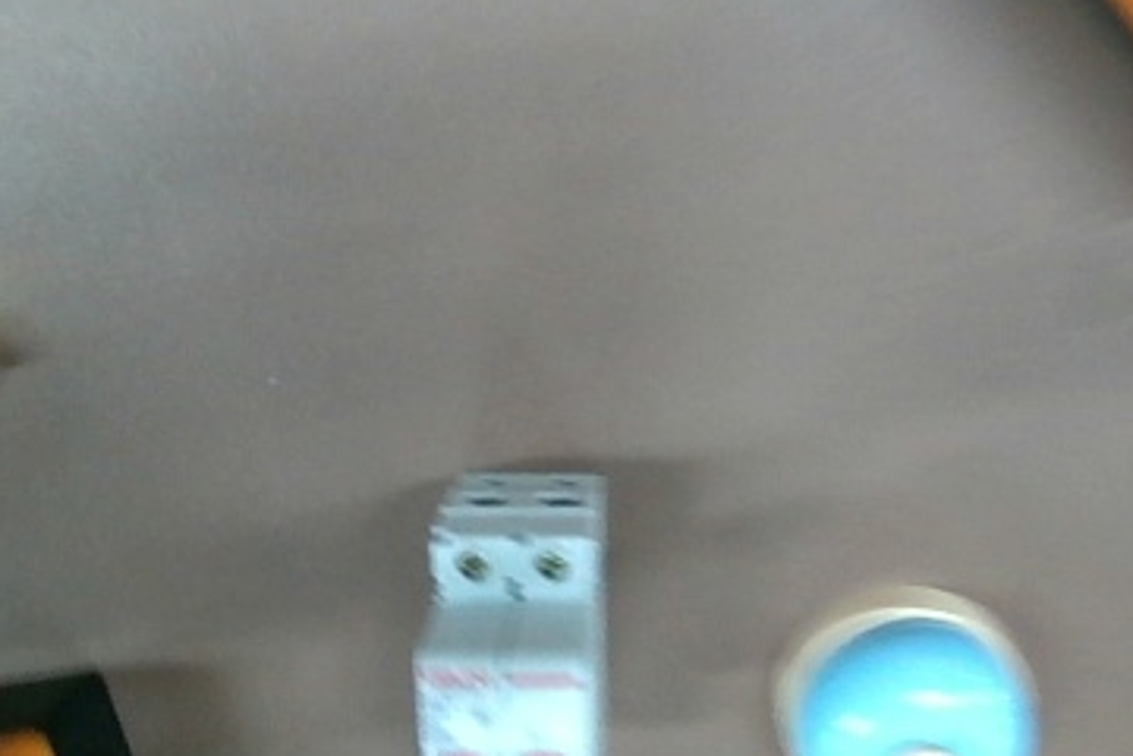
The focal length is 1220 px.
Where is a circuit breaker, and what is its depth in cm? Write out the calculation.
Pixel: (514, 659)
Endpoints: (413, 661), (605, 661)
Span in pixels = 605 - 413 = 192 px
True span ≈ 4.0 cm
Distance from the camera = focal length · true span / span in pixels = 1220 · 4.0 / 192 = 25.4 cm
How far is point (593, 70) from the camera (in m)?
0.273
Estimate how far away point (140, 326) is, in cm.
29.0
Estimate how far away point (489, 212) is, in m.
0.283
